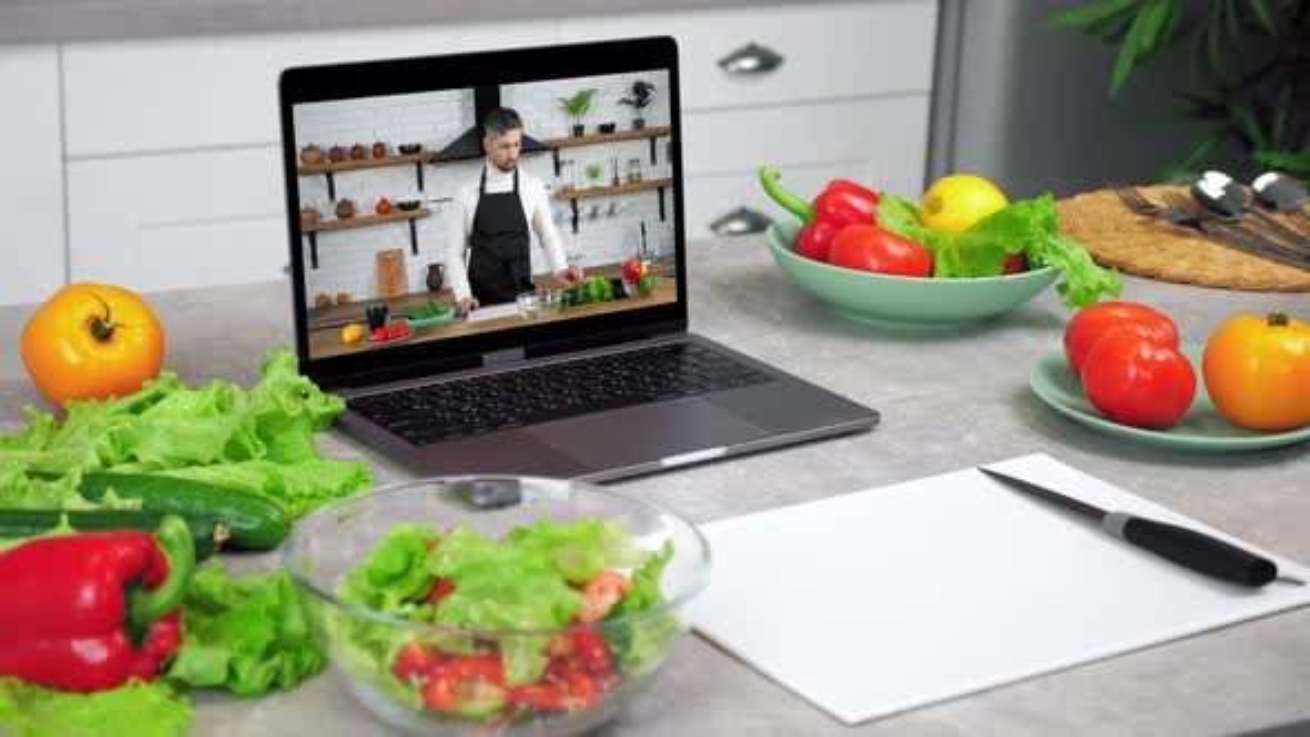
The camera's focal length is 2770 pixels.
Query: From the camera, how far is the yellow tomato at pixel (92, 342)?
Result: 178 cm
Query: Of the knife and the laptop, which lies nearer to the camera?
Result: the knife
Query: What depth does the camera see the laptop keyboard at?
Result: 185 cm
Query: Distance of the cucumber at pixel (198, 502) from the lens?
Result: 158 cm
